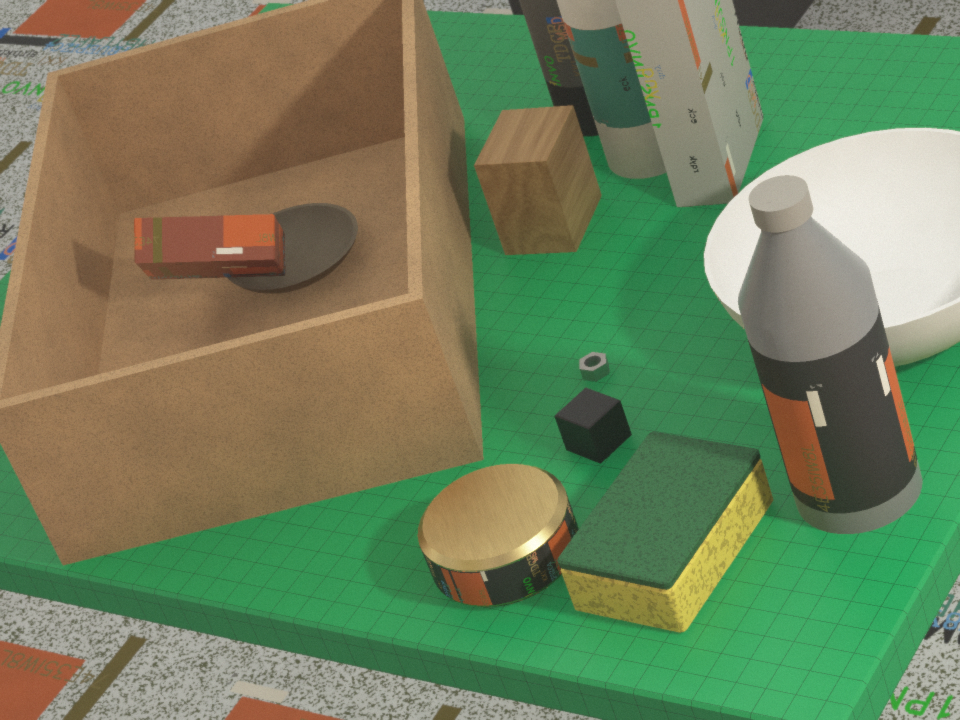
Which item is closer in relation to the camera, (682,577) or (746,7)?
(682,577)

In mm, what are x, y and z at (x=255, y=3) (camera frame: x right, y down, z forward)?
(-312, -496, 3772)

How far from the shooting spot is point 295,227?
5.924 feet

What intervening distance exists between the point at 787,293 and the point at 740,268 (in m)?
0.234

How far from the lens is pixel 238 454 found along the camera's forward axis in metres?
1.562

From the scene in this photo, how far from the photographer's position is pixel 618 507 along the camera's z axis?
4.733 ft

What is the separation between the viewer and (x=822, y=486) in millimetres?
1415

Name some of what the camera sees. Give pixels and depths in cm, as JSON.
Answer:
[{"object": "nut", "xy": [594, 366], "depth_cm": 159.6}, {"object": "bowl", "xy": [308, 247], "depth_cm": 179.1}]

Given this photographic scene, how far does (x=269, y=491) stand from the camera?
157.9cm

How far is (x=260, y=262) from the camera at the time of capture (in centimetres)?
170.6

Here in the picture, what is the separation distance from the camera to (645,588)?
1398mm

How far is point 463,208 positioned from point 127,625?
1.136 m

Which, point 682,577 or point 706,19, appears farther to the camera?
point 706,19

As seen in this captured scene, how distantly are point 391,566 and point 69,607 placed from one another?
1.367 m

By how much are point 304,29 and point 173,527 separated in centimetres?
39.9

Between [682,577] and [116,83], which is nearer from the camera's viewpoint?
[682,577]

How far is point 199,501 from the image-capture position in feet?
5.190

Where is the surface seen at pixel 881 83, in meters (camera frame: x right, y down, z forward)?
(0.261, -0.180, 1.760)
